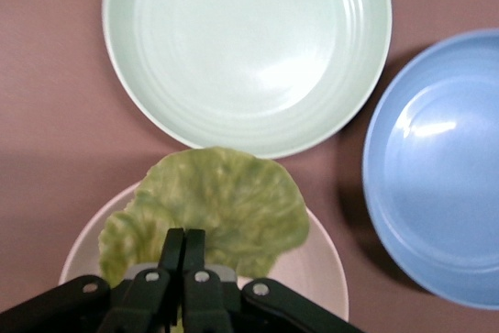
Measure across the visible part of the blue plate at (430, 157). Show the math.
Actual size ~ 16.8 cm
Edge pixels: (431, 47), (431, 291)
Size in pixels = 291 - 47 = 244 px
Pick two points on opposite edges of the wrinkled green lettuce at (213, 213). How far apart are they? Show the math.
Actual size ~ 10.0 cm
Edge pixels: (106, 220), (304, 208)
Size in pixels = sqrt((304 - 106)**2 + (220 - 208)**2) = 198 px
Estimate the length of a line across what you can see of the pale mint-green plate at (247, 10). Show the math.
Actual size ~ 19.3 cm
Edge pixels: (104, 30), (390, 30)
Size in pixels = 390 - 104 = 286 px
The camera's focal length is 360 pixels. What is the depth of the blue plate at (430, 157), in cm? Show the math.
Depth = focal length * actual size / size in pixels = 360 * 16.8 / 244 = 24.8 cm
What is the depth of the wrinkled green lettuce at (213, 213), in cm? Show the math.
Depth = focal length * actual size / size in pixels = 360 * 10.0 / 198 = 18.2 cm
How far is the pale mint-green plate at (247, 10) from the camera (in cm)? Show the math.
Depth = focal length * actual size / size in pixels = 360 * 19.3 / 286 = 24.3 cm
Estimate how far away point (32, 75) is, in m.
0.259
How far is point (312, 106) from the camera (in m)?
0.253
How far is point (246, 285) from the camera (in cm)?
11.4
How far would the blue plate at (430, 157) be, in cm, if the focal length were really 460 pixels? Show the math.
Depth = focal length * actual size / size in pixels = 460 * 16.8 / 244 = 31.7 cm
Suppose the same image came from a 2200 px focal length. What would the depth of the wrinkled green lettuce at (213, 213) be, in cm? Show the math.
Depth = focal length * actual size / size in pixels = 2200 * 10.0 / 198 = 111.1 cm
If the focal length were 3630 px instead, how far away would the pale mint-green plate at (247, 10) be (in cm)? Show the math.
Depth = focal length * actual size / size in pixels = 3630 * 19.3 / 286 = 245.0 cm
